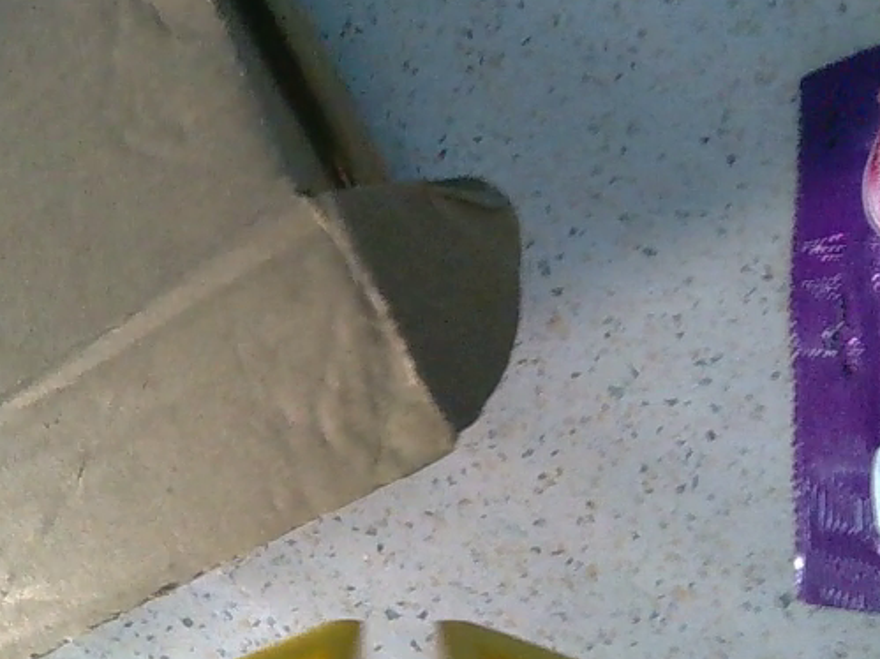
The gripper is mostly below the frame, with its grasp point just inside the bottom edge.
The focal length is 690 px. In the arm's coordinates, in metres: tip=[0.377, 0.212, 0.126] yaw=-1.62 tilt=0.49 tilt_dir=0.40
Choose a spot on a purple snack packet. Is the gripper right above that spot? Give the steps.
Purple snack packet: pixel (865, 446)
Going straight down, the gripper lands at: (484, 509)
Error right in the image ≈ 0.095 m
Error up in the image ≈ 0.021 m
Image right, in the arm's axes = (cos(yaw), sin(yaw)) = (cos(-1.62), sin(-1.62)) = (-0.049, -0.999)
Image up, in the arm's axes = (-sin(yaw), cos(yaw)) = (0.999, -0.049)
Move = error right × image right + error up × image up = 0.095 × (-0.049, -0.999) + 0.021 × (0.999, -0.049) = (0.016, -0.096) m
Target = tip + move = (0.377, 0.212) + (0.016, -0.096) = (0.393, 0.116) m
Distance to move = √(0.016² + (-0.096)²) = 0.097 m
Lined up (within 0.02 m)? 0.097 ≥ 0.02, so no
